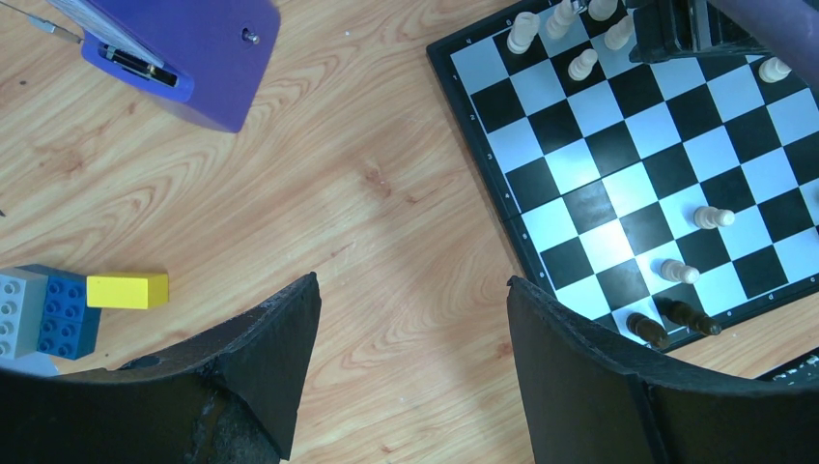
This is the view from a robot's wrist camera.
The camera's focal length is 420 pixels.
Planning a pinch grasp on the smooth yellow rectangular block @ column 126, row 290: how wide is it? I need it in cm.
It's about 2.8 cm across.

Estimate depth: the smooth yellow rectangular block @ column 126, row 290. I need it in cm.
Somewhere near 32.2 cm.

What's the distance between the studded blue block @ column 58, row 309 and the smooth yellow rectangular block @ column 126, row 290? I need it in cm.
About 6.4 cm apart.

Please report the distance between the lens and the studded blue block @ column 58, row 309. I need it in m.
The studded blue block @ column 58, row 309 sits about 0.331 m away.

